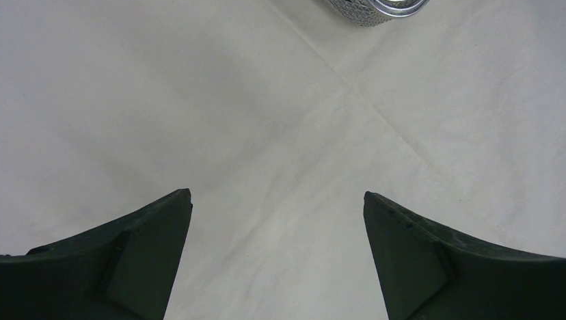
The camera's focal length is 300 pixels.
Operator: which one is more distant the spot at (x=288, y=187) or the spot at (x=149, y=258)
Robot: the spot at (x=288, y=187)
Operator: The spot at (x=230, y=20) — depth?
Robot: ~26 centimeters
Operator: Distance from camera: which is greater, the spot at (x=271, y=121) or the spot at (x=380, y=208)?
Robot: the spot at (x=271, y=121)
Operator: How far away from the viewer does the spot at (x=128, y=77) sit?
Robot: ~26 centimeters
